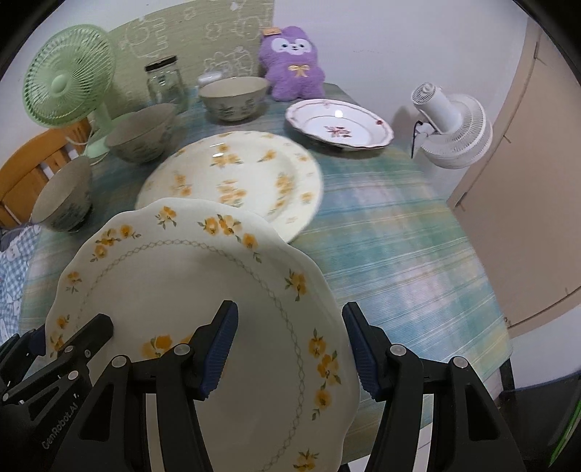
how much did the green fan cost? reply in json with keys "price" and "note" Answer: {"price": null, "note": "can't tell the price of the fan from a photo"}
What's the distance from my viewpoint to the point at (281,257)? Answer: 11.7 centimeters.
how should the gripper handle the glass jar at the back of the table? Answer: grip it gently around its sides and lift it slowly so it doesn't slip or knock the bowls next to it.
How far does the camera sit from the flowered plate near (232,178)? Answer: 25.8 centimeters.
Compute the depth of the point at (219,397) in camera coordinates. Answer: 10.5 centimeters.
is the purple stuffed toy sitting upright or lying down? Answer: it's sitting upright at the back of the table.
